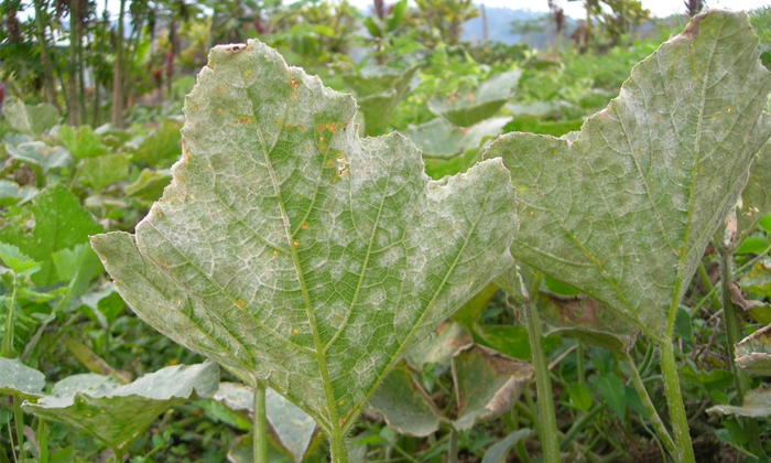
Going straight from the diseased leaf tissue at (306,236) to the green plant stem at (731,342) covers 283 millimeters.
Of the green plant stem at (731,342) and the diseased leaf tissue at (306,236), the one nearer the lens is the diseased leaf tissue.
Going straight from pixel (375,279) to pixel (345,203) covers 42 millimeters.
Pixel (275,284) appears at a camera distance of 444 millimeters.
